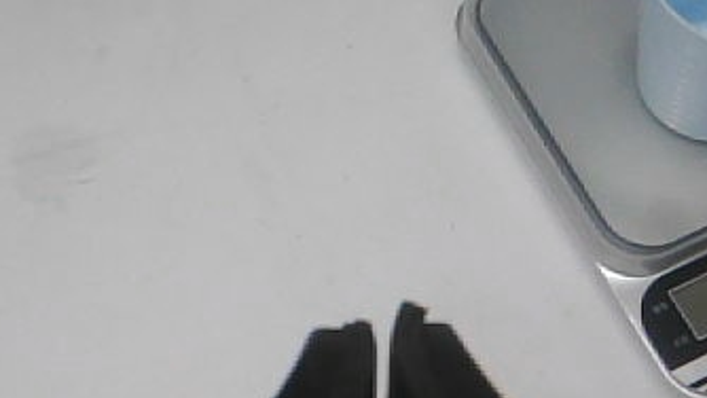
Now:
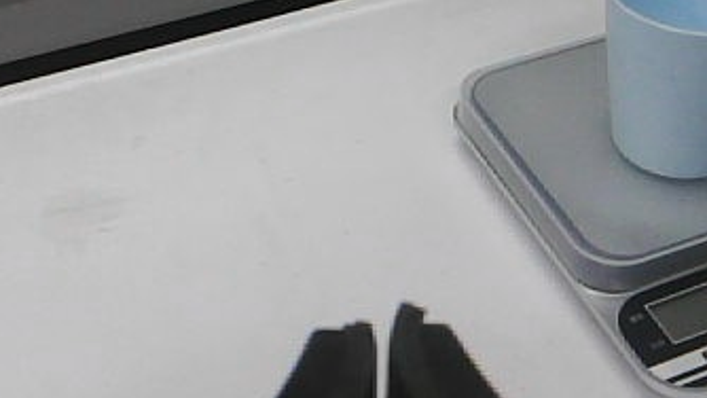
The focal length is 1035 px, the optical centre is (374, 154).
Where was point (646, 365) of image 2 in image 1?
[668, 366]
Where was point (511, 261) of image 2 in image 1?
[523, 211]
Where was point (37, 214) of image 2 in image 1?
[4, 164]
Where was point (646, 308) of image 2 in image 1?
[670, 294]
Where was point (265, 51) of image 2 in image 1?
out of view
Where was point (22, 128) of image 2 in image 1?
out of view
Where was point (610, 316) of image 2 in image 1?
[631, 301]
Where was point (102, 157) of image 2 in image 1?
[64, 80]
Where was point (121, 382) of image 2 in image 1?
[129, 380]
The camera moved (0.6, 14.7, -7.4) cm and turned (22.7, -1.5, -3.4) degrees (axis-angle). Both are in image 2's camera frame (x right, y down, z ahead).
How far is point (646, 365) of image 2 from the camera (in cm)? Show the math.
Match in image 1: (668, 366)
Lens distortion: small
Corrected for the turn = (668, 366) rotated by (-22.7, 1.5, 3.4) degrees = (728, 887)
Shift in y = 887 - 365 = 522 px
Pixels from centre = 887 - 154 = 733 px
Depth = (focal length * move down - pixels from centre * move ahead) / shift = (1035 * 14.7 - 733 * (-7.4)) / 522 = (15214.5 - (-5424.2)) / 522 = 20638.7 / 522 = 39.5 cm
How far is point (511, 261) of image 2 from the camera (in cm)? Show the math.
Match in image 1: (523, 211)
Lens distortion: small
Corrected for the turn = (523, 211) rotated by (-22.7, 1.5, 3.4) degrees = (552, 668)
Shift in y = 668 - 261 = 407 px
Pixels from centre = 668 - 154 = 514 px
Depth = (focal length * move down - pixels from centre * move ahead) / shift = (1035 * 14.7 - 514 * (-7.4)) / 407 = (15214.5 - (-3803.6)) / 407 = 19018.1 / 407 = 46.7 cm
